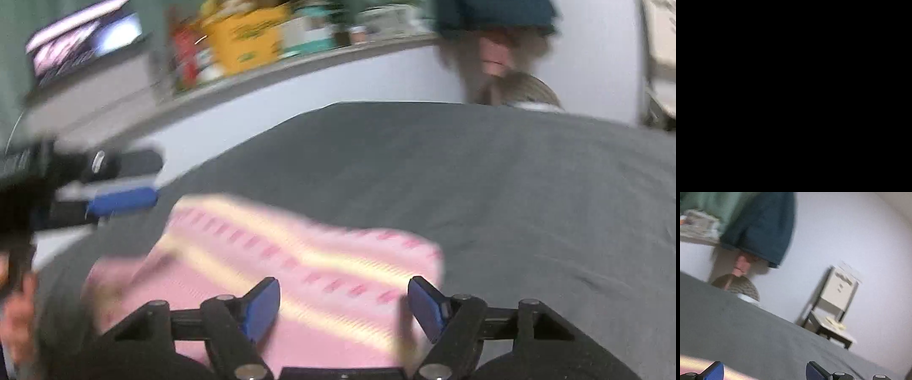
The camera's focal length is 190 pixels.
The direct distance between the dark blue coat seen at x=768, y=219 and the small chair seen at x=835, y=309 works out to 3.7 feet.
In camera coordinates, the small chair seen at x=835, y=309 has a depth of 6.5 feet.
For pixel x=855, y=348 versus the dark blue coat seen at x=768, y=219, the deeper object is pixel x=855, y=348.
From the lens, pixel x=849, y=339 is about 5.2 feet away.
The distance from the camera to pixel x=804, y=344 is 2.0 feet.
In this image, the depth of pixel x=765, y=206 is roughly 4.4 feet.
Pixel x=822, y=286 and pixel x=734, y=218 differ in depth, and the closer of them is pixel x=734, y=218.
In this image, the depth of pixel x=809, y=260 is roughly 6.2 feet.
